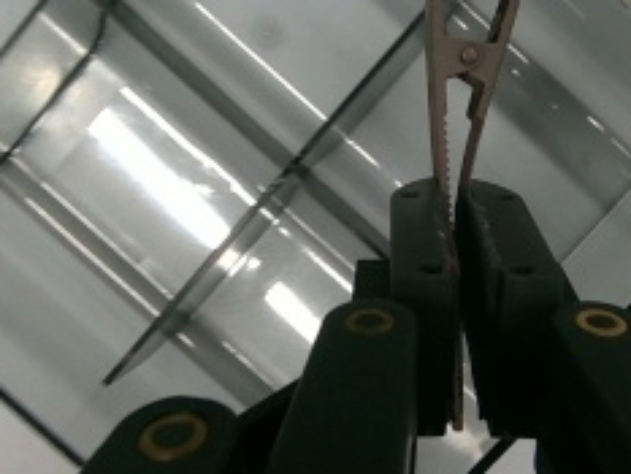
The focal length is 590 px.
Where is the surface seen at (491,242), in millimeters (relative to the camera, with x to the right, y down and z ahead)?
(25, 1, 81)

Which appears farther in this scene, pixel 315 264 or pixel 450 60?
pixel 315 264

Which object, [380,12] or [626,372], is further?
[380,12]

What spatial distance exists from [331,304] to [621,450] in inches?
3.83

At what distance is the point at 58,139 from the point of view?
15.1 cm

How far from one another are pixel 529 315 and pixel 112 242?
112mm

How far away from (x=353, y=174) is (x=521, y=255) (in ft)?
0.224

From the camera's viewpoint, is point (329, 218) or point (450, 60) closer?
point (450, 60)

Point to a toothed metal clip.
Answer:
(467, 60)

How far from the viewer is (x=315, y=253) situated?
14.4 centimetres

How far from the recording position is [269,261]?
14.6 centimetres

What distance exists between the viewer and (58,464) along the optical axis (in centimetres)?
16.5

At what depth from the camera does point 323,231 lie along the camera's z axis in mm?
143

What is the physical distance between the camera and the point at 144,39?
143 mm

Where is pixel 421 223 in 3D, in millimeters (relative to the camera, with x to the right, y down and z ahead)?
(16, -2, 89)

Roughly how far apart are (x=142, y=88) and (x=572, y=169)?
10.4 cm

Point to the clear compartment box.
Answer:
[166,139]

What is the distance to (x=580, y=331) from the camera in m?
0.065

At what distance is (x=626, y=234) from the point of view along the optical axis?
4.83 inches
